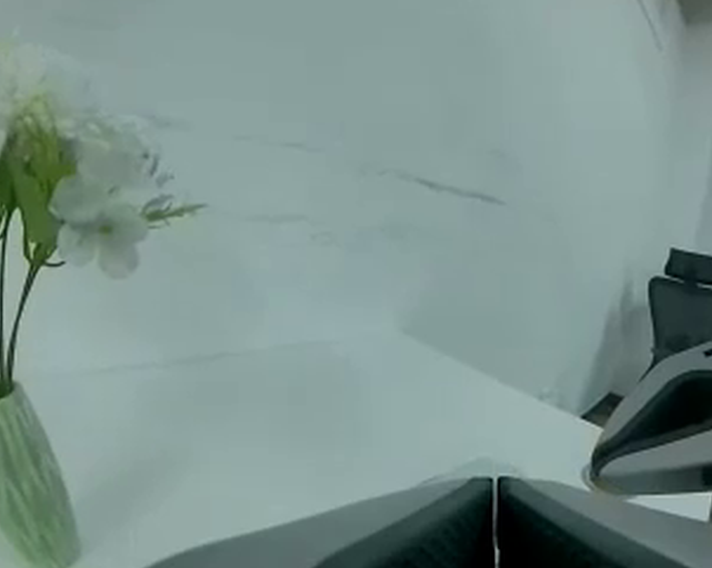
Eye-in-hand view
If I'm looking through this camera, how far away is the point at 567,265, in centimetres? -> approximately 114.1 centimetres
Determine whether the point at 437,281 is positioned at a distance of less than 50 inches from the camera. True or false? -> true
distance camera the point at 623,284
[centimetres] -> approximately 159.8 centimetres
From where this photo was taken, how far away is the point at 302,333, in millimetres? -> approximately 651 millimetres
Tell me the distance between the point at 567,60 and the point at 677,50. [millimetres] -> approximately 1680 millimetres
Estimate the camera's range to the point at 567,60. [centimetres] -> approximately 88.4 centimetres
